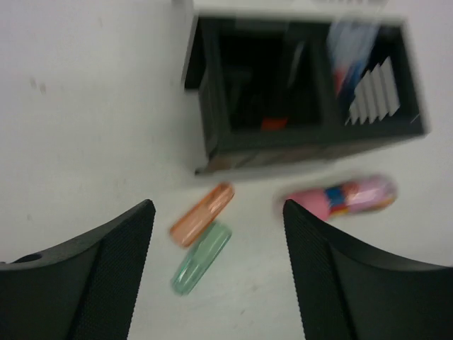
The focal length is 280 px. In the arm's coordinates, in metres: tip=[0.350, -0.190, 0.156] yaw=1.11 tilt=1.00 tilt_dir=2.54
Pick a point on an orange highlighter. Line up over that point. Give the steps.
Orange highlighter: at (186, 230)
Where the gripper would land: (192, 215)
Error right in the image ≈ -0.005 m
Error up in the image ≈ -0.016 m
Image right, in the arm's axes = (cos(yaw), sin(yaw)) = (cos(1.11), sin(1.11)) = (0.445, 0.896)
Image up, in the arm's axes = (-sin(yaw), cos(yaw)) = (-0.896, 0.445)
Move = error right × image right + error up × image up = -0.005 × (0.445, 0.896) + (-0.016) × (-0.896, 0.445) = (0.012, -0.012) m
Goal = tip + move = (0.350, -0.190) + (0.012, -0.012) = (0.362, -0.202) m
Distance to move = √(0.012² + (-0.012)²) = 0.017 m
Lined up to begin with (within 0.02 m)? 0.017 < 0.02, so yes
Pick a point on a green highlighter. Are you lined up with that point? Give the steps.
Green highlighter: at (203, 253)
Where the gripper would land: (192, 215)
Error right in the image ≈ 0.013 m
Error up in the image ≈ -0.038 m
Image right, in the arm's axes = (cos(yaw), sin(yaw)) = (cos(1.11), sin(1.11)) = (0.445, 0.896)
Image up, in the arm's axes = (-sin(yaw), cos(yaw)) = (-0.896, 0.445)
Move = error right × image right + error up × image up = 0.013 × (0.445, 0.896) + (-0.038) × (-0.896, 0.445) = (0.040, -0.005) m
Goal = tip + move = (0.350, -0.190) + (0.040, -0.005) = (0.390, -0.195) m
Distance to move = √(0.040² + (-0.005)²) = 0.040 m
Lined up (within 0.02 m)? 0.040 ≥ 0.02, so no
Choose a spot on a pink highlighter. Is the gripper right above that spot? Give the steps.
Pink highlighter: at (373, 193)
Where the gripper would land: (192, 215)
Error right in the image ≈ 0.194 m
Error up in the image ≈ 0.023 m
Image right, in the arm's axes = (cos(yaw), sin(yaw)) = (cos(1.11), sin(1.11)) = (0.445, 0.896)
Image up, in the arm's axes = (-sin(yaw), cos(yaw)) = (-0.896, 0.445)
Move = error right × image right + error up × image up = 0.194 × (0.445, 0.896) + 0.023 × (-0.896, 0.445) = (0.066, 0.184) m
Goal = tip + move = (0.350, -0.190) + (0.066, 0.184) = (0.416, -0.006) m
Distance to move = √(0.066² + 0.184²) = 0.195 m
Lined up (within 0.02 m)? 0.195 ≥ 0.02, so no
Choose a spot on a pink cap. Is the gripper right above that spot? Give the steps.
Pink cap: at (313, 200)
Where the gripper would land: (192, 215)
Error right in the image ≈ 0.123 m
Error up in the image ≈ 0.014 m
Image right, in the arm's axes = (cos(yaw), sin(yaw)) = (cos(1.11), sin(1.11)) = (0.445, 0.896)
Image up, in the arm's axes = (-sin(yaw), cos(yaw)) = (-0.896, 0.445)
Move = error right × image right + error up × image up = 0.123 × (0.445, 0.896) + 0.014 × (-0.896, 0.445) = (0.042, 0.116) m
Goal = tip + move = (0.350, -0.190) + (0.042, 0.116) = (0.392, -0.074) m
Distance to move = √(0.042² + 0.116²) = 0.123 m
Lined up (within 0.02 m)? 0.123 ≥ 0.02, so no
